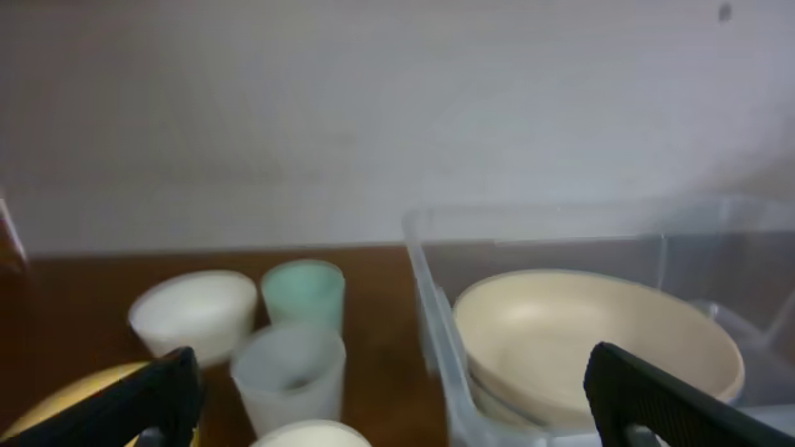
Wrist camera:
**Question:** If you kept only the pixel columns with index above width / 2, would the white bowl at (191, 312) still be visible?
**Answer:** no

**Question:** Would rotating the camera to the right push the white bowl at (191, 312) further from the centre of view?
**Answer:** yes

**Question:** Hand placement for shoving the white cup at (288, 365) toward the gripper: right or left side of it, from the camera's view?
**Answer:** left

